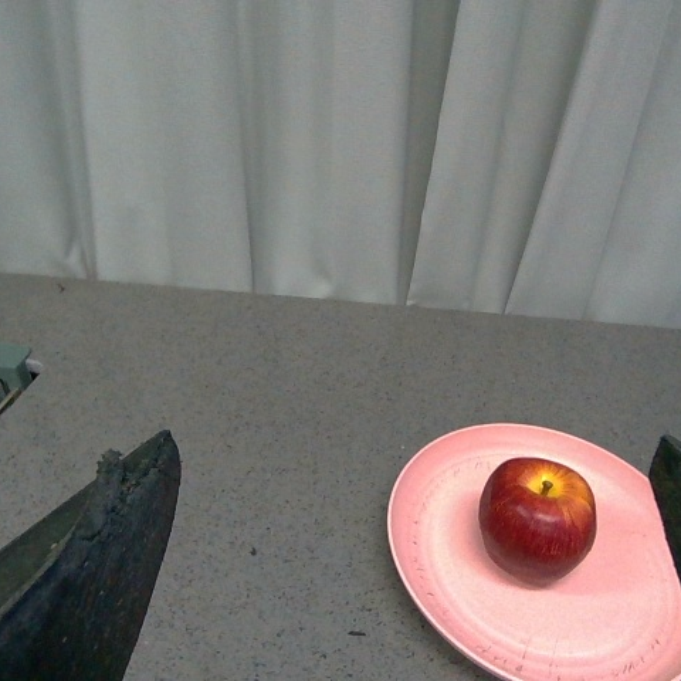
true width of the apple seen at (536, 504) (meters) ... 0.074
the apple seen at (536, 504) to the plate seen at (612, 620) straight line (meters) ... 0.097
